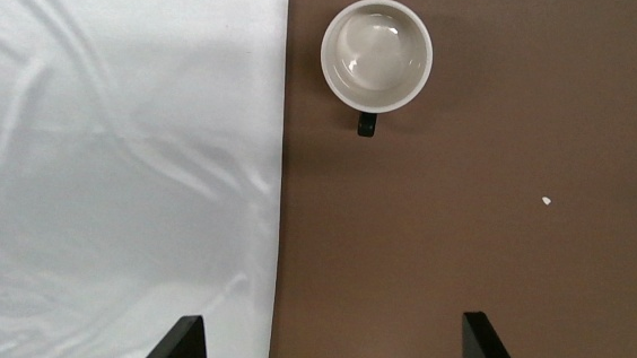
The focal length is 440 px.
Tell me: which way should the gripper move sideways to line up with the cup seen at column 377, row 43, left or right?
Right.
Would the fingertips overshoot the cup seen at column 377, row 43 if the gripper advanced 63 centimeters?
Yep.
